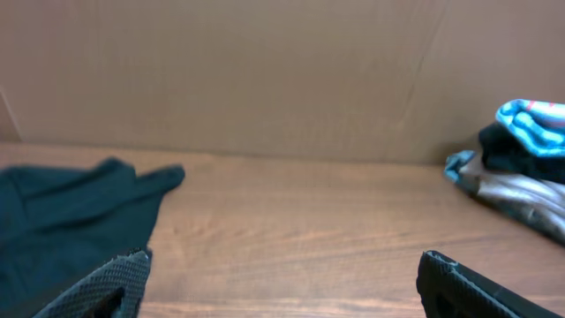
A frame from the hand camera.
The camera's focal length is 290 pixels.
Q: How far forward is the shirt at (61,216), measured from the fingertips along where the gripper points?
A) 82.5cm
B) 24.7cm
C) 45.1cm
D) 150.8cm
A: B)
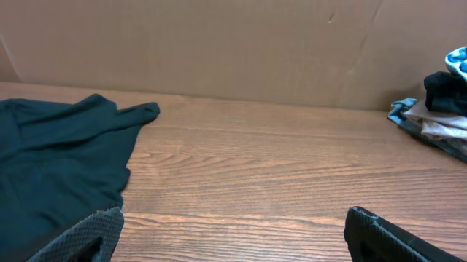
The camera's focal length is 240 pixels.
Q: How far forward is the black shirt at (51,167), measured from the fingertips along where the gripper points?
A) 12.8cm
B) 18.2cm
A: B)
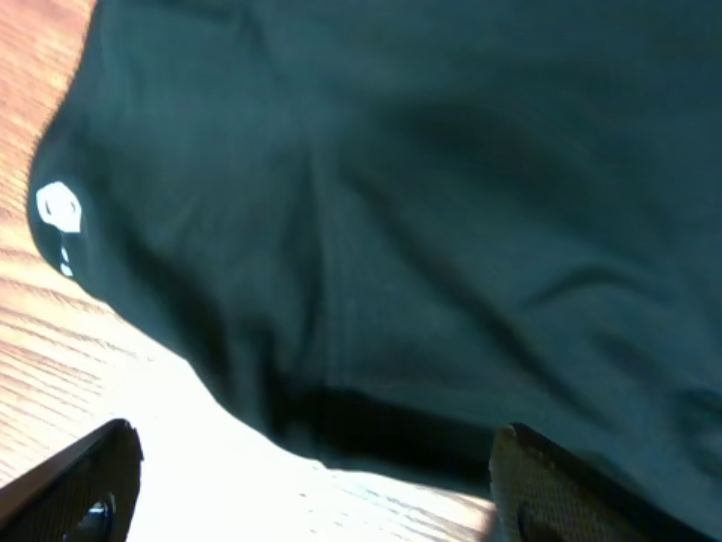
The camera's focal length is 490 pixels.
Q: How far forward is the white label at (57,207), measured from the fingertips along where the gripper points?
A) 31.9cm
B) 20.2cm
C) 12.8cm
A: C)
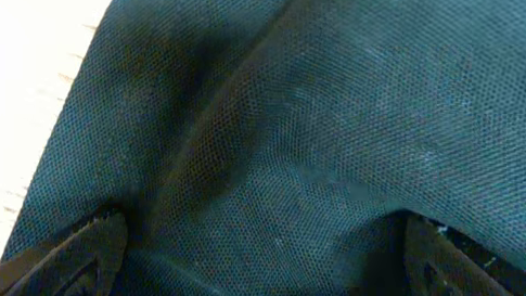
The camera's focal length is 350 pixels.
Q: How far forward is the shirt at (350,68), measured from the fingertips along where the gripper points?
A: 1.1cm.
